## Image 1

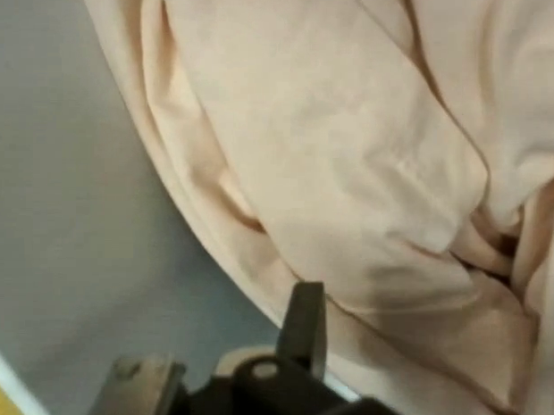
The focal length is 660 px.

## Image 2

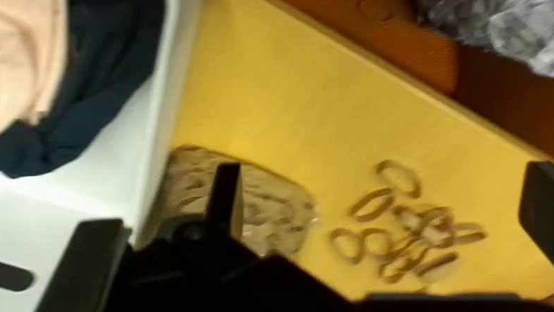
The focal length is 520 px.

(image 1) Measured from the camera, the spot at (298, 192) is 187 mm away.
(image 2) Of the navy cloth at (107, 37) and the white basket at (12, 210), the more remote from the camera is the white basket.
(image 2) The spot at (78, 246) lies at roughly 109 mm from the camera.
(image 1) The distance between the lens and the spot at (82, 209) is 197 mm.
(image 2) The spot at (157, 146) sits 409 mm from the camera.
